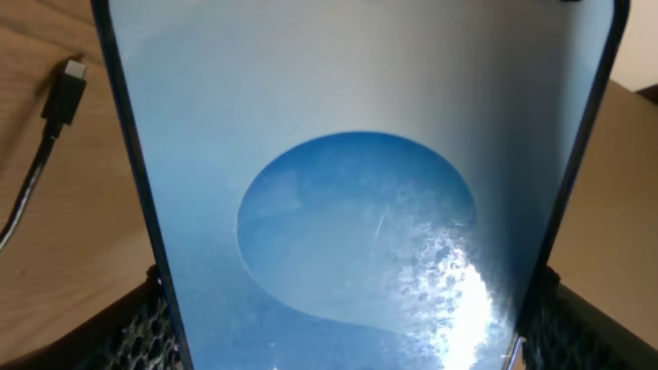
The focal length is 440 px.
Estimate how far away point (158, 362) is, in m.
0.086
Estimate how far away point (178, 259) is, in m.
0.081
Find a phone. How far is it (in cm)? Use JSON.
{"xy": [360, 80], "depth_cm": 6.7}
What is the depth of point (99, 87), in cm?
22.4
